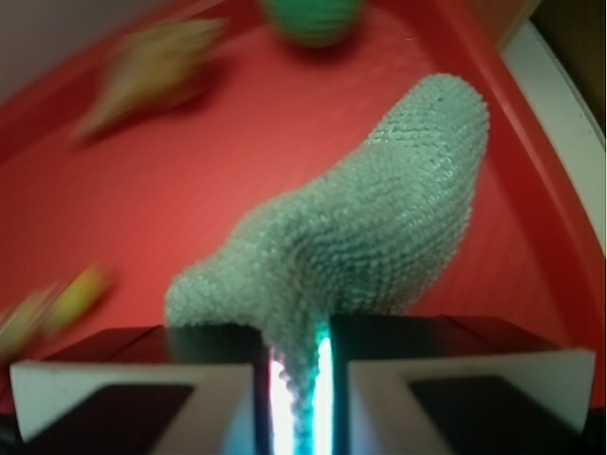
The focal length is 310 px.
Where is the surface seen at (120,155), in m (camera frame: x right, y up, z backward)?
(-0.080, 0.036, -0.145)

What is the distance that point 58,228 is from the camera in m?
0.146

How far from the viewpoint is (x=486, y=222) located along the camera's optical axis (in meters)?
0.126

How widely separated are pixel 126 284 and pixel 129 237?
0.071ft

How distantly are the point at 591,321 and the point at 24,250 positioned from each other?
253 mm

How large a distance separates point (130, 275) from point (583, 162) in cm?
21.2

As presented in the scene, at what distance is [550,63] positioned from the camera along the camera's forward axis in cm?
13.5

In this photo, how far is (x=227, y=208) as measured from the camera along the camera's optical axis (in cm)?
13.7

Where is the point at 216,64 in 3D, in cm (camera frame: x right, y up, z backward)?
(-3.4, 7.9, -14.5)

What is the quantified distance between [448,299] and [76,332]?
0.164 metres

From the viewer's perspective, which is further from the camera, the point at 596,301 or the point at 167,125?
the point at 167,125

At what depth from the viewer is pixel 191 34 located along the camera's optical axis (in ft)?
0.387

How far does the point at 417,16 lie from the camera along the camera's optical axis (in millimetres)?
130

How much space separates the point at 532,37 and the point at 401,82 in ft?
0.248

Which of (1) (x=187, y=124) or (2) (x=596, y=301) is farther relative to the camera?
(1) (x=187, y=124)

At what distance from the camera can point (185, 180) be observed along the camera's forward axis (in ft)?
0.462

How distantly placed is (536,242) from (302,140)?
0.105 metres

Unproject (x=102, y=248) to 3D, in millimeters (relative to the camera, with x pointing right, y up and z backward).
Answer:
(-86, -8, -142)

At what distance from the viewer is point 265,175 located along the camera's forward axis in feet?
0.449

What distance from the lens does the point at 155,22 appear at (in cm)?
13.2
